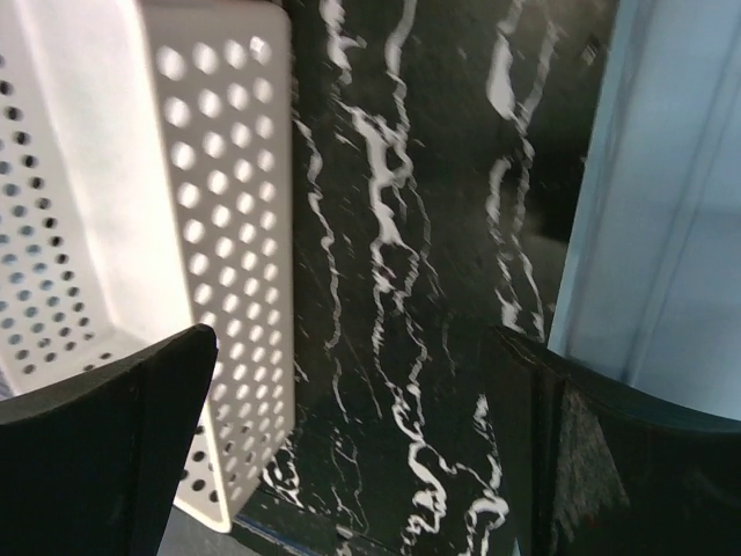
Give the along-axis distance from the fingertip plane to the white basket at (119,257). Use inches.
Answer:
5.9 inches.
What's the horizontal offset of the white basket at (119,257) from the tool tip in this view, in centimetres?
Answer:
Left by 17.6 centimetres.
